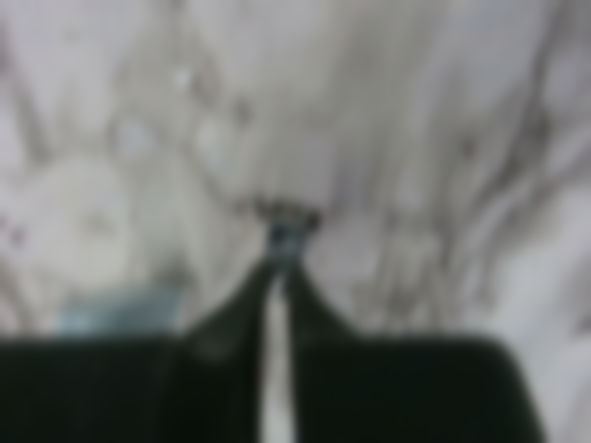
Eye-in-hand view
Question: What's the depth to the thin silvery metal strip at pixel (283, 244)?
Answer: Roughly 148 millimeters

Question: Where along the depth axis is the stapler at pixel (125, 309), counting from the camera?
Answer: Roughly 128 millimeters

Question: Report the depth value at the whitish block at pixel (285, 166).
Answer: Roughly 103 millimeters

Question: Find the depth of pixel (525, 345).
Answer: Roughly 180 millimeters

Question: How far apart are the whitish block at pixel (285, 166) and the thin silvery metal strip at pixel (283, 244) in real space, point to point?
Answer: Roughly 51 millimeters

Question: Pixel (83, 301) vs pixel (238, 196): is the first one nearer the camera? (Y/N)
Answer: Y

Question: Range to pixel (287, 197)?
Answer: Roughly 106 millimeters

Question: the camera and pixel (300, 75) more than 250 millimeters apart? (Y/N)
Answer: N

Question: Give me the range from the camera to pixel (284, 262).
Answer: Roughly 148 millimeters

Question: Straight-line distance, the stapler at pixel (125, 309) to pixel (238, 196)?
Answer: Roughly 64 millimeters

